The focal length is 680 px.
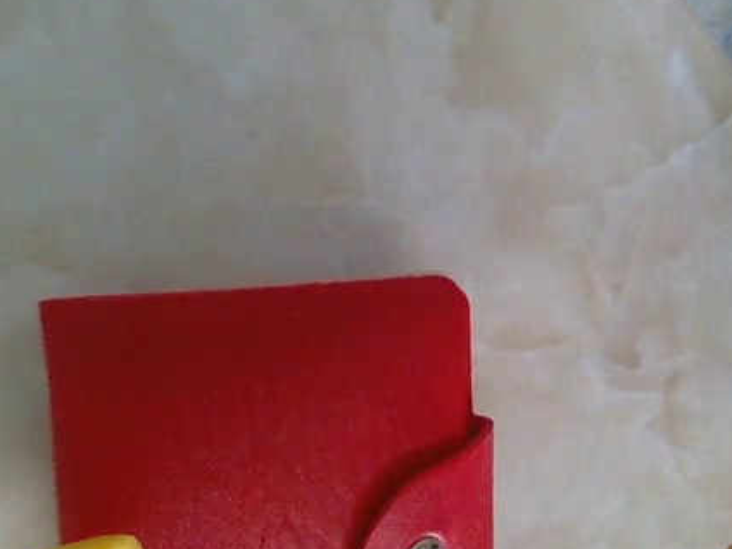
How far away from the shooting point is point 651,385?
18.0 cm

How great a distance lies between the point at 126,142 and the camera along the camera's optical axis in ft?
0.401

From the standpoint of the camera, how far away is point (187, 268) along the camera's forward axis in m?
0.126

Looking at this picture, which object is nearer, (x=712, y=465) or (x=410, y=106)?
(x=410, y=106)

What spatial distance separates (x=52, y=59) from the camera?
4.62 inches

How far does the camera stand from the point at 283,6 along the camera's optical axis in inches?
5.28

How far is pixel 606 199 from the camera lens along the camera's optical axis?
0.562 ft

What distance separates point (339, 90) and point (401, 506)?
8.2 cm

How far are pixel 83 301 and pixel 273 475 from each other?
4.1 centimetres

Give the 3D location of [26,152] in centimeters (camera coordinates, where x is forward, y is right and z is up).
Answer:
(11.6, -5.4, 1.9)

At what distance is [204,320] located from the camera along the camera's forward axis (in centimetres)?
11.0

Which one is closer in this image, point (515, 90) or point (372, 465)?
point (372, 465)

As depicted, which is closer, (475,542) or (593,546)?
(475,542)

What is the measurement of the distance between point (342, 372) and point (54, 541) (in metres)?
0.057

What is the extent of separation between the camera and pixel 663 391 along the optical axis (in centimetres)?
18.2

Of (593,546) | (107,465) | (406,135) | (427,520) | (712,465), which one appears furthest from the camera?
(712,465)

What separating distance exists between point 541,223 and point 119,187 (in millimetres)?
93

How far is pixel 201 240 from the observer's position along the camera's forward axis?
0.128 m

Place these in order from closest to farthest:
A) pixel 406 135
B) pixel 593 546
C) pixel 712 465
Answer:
pixel 406 135 < pixel 593 546 < pixel 712 465

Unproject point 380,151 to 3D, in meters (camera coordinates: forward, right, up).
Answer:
(0.143, 0.003, 0.025)

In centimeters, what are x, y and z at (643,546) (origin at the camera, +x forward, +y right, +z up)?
(18.0, 7.8, -7.7)

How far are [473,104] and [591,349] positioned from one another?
68mm

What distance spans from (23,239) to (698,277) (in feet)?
0.548
